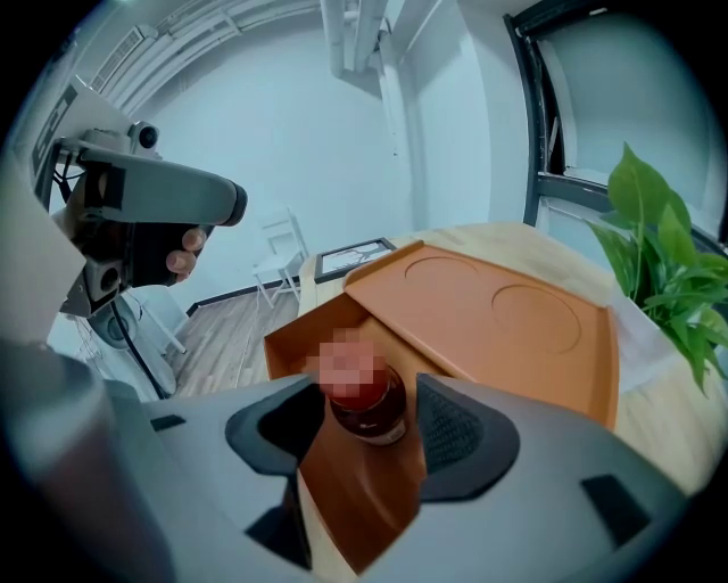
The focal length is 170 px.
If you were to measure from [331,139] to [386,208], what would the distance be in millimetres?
817

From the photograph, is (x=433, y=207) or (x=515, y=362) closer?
(x=515, y=362)

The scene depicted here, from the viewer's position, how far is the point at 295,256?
151.4cm

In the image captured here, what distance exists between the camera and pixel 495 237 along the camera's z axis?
0.41 meters

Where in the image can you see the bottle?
(370, 411)

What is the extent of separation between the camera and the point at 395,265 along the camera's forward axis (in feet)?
0.70

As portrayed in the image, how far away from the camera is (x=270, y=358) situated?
0.15 meters

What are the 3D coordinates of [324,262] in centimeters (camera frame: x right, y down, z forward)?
(-10.6, -7.1, 43.1)

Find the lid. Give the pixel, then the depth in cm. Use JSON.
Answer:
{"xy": [502, 320], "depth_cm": 11.3}

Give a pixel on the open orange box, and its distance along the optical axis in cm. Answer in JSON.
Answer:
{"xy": [305, 339], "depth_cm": 18.9}

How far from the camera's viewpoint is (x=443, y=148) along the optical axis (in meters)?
0.83

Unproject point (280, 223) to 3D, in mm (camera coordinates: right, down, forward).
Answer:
(-842, -652, 1531)

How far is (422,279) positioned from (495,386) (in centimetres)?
12.2

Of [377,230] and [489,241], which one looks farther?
[377,230]

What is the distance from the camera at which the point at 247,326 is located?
145.0cm

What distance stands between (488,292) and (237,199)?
201mm

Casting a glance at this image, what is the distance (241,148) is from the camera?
1.11 meters

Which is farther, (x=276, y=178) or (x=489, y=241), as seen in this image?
(x=276, y=178)

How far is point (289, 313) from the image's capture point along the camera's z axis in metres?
1.51

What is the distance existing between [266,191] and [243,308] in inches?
50.02
